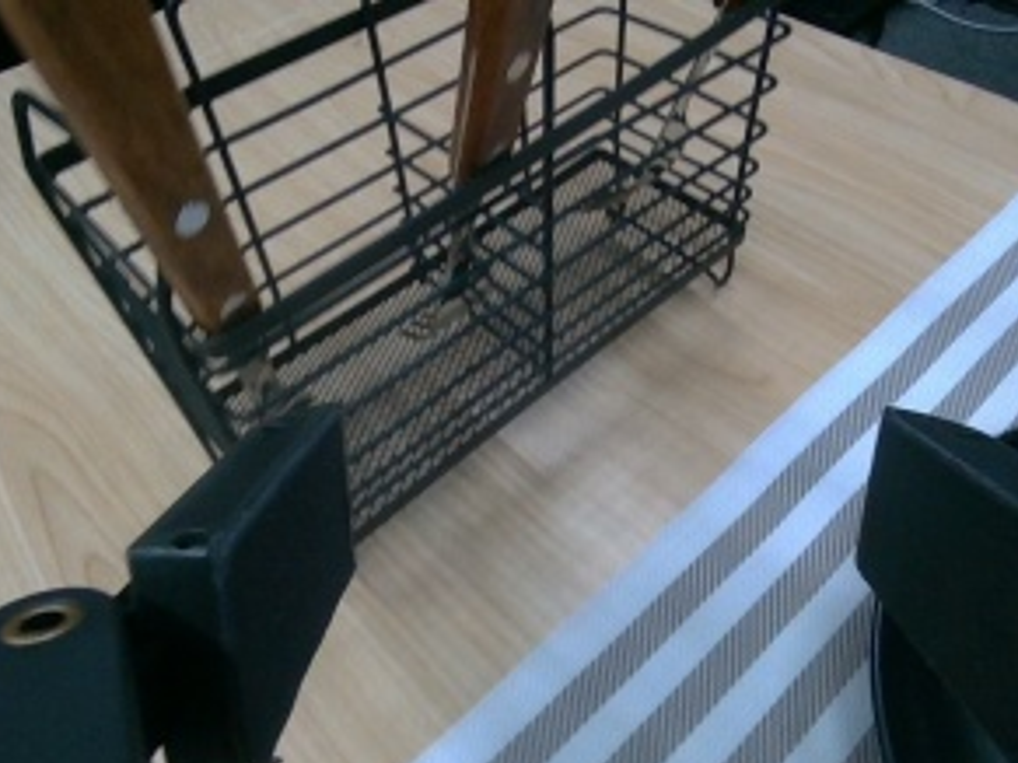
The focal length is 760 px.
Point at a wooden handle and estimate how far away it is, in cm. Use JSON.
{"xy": [488, 113], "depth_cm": 15.6}
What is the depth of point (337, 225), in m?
0.361
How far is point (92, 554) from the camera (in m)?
0.259
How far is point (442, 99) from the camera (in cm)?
42.7
